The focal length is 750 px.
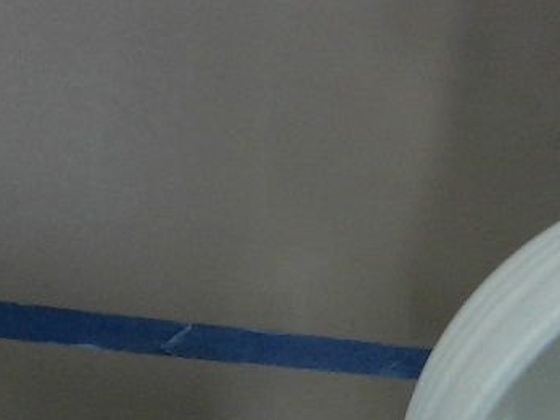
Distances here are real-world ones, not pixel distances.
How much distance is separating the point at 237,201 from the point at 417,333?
0.204 ft

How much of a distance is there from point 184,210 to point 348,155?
0.045m

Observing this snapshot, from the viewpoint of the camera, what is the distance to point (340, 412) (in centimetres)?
20.7

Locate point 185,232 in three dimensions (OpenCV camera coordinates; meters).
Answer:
(-0.024, 0.006, 0.195)

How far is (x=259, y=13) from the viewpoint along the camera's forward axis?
0.188 m

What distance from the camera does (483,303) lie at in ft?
0.575

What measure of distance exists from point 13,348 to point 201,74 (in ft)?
0.280

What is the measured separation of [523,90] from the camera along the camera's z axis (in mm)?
197

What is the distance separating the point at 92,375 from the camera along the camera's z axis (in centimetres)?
19.9

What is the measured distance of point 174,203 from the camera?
0.636ft

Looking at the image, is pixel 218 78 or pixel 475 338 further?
pixel 218 78

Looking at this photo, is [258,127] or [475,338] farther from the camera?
[258,127]

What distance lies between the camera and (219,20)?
18.8 cm

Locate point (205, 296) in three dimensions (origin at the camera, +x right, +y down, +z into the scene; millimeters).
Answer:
(-20, 23, 198)

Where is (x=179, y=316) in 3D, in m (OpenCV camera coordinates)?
(-0.027, 0.028, 0.198)

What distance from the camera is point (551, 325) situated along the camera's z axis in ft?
0.430

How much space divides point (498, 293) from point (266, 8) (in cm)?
8.9

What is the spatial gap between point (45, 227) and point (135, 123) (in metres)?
0.035

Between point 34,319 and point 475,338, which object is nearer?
point 475,338

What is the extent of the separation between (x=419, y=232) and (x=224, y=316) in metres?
0.057

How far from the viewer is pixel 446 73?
0.195m
